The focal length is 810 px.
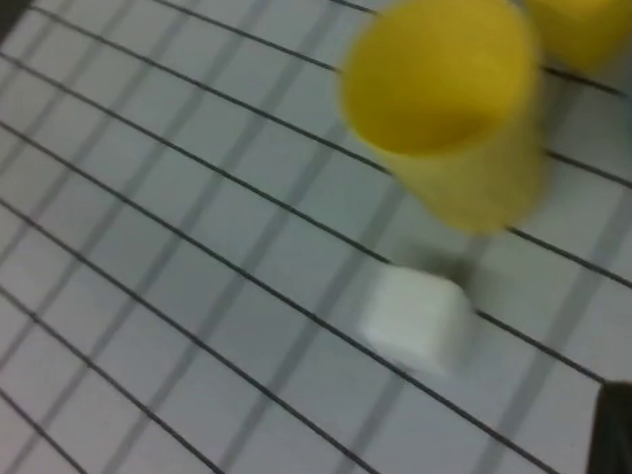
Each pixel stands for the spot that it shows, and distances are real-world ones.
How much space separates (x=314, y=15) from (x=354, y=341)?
0.610 ft

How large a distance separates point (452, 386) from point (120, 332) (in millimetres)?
167

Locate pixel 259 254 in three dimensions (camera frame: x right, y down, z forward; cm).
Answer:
(-2.7, 0.8, 38.8)

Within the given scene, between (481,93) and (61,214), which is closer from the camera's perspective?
(481,93)

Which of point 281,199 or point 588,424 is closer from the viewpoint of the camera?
point 588,424

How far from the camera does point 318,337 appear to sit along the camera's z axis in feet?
1.178

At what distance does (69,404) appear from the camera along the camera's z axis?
0.391 meters

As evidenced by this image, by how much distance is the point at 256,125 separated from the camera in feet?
1.381

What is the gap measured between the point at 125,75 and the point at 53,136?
54 mm

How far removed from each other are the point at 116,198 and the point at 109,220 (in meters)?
0.014

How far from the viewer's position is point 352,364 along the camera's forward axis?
34.7 cm

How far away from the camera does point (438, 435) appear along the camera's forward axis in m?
0.320

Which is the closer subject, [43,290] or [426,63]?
[426,63]

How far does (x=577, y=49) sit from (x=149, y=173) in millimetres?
224

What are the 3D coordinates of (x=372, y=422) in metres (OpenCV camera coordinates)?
(0.023, 0.075, 0.332)

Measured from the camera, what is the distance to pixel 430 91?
35.8 centimetres

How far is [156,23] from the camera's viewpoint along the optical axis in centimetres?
47.9

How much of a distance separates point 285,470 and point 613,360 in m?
0.138

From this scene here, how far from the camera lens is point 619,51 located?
36.8cm

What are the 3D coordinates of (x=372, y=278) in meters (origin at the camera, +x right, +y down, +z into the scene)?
(0.025, 0.019, 0.363)

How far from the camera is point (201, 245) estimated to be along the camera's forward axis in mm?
404
